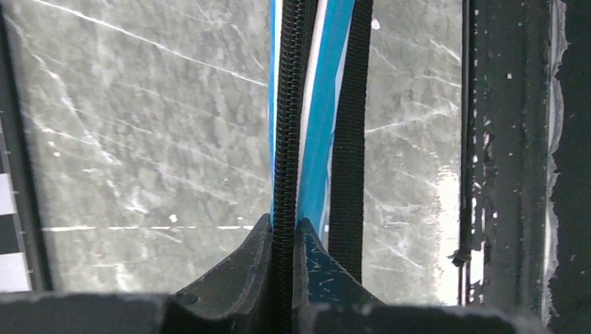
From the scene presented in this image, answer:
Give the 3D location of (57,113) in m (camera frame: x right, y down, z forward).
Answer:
(-0.215, -0.048, 0.372)

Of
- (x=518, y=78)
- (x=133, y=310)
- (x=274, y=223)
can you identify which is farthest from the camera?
(x=518, y=78)

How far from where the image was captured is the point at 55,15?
365 mm

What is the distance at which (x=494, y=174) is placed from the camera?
34.3 centimetres

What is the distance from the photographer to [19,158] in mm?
358

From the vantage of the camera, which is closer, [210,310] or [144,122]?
[210,310]

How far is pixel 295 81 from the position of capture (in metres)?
0.12

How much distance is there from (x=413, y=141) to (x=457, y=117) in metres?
0.04

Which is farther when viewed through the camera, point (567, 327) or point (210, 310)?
point (567, 327)

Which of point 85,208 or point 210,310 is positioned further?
point 85,208

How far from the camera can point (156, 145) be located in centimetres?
36.6

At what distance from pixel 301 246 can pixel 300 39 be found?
0.192 ft

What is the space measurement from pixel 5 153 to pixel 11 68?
77 mm

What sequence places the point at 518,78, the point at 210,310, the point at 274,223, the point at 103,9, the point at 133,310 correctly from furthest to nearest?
the point at 103,9 → the point at 518,78 → the point at 274,223 → the point at 210,310 → the point at 133,310

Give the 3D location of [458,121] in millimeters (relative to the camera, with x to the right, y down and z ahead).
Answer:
(139, -38, 343)

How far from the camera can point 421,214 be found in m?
0.35

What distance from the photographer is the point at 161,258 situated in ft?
1.23

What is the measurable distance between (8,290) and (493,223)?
435 millimetres

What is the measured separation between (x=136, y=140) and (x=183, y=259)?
0.377 ft

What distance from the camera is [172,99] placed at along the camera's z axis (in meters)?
0.36

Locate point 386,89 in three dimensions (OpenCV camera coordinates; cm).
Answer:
(7.8, -6.6, 34.6)

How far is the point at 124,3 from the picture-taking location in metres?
0.36

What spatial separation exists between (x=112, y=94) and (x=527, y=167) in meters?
0.37
